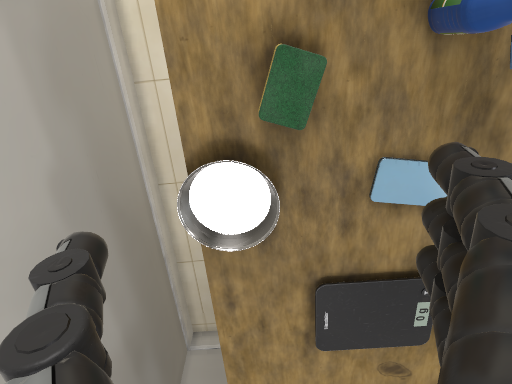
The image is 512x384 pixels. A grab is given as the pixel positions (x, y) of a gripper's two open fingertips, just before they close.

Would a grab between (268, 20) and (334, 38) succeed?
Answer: No

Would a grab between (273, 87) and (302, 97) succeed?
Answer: No

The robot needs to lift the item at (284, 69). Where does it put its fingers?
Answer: [[258, 78], [320, 96]]

